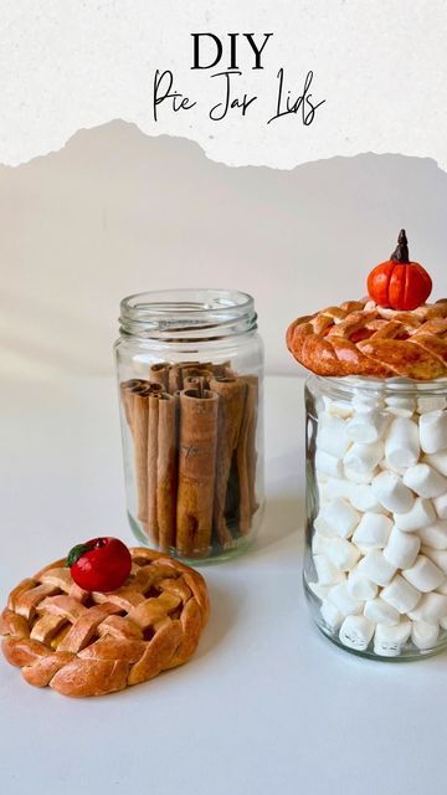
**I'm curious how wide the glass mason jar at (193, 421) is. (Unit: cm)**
about 7.2 centimeters

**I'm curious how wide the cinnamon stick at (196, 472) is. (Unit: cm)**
about 1.8 centimeters

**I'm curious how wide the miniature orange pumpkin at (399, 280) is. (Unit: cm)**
about 2.8 centimeters

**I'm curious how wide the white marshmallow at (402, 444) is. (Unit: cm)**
about 1.5 centimeters

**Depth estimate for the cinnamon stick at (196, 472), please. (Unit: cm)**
about 66.7 centimeters

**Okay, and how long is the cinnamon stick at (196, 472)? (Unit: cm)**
about 8.3 centimeters

